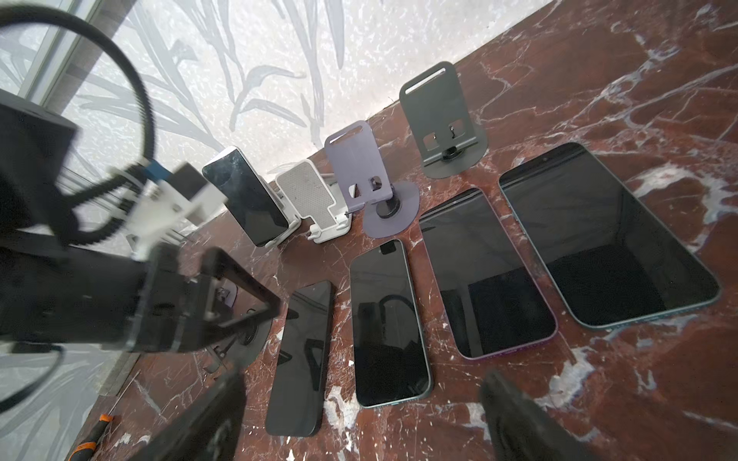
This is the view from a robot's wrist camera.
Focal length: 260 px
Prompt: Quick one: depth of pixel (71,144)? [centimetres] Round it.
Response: 15 centimetres

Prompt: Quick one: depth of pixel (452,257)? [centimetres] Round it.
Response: 24 centimetres

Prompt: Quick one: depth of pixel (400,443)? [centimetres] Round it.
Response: 20 centimetres

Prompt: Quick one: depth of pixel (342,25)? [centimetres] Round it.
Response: 44 centimetres

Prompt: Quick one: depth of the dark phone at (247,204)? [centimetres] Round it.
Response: 42 centimetres

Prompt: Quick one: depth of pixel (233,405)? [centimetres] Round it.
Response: 9 centimetres

